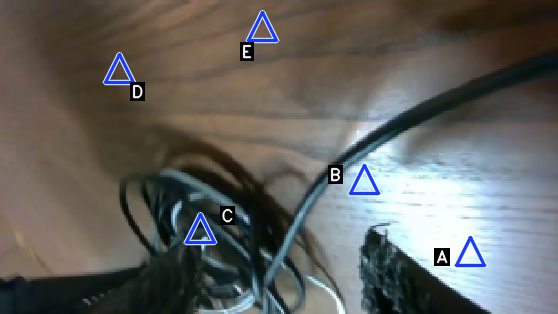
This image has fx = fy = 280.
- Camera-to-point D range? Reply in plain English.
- 16.6 centimetres, roughly.
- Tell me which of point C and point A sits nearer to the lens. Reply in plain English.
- Point A, I think.
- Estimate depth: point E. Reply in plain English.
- 10.8 centimetres from the camera.
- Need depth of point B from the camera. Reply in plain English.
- 11.9 centimetres.
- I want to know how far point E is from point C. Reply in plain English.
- Best guess: 13.4 centimetres.
